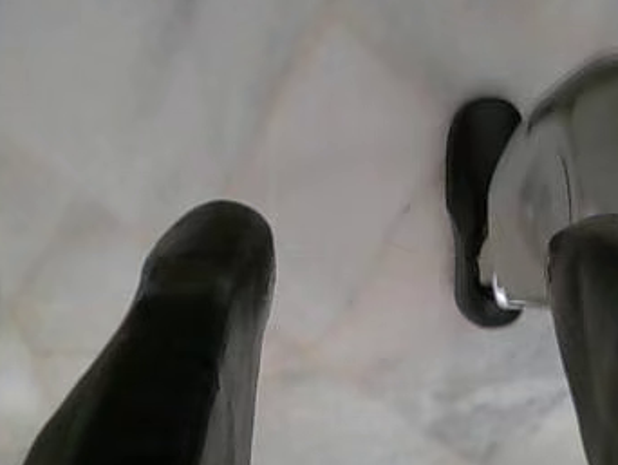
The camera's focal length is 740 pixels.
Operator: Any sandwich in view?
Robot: No.
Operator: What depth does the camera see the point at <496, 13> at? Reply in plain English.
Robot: From the viewpoint of this photo, the point at <496, 13> is 58.4 cm away.
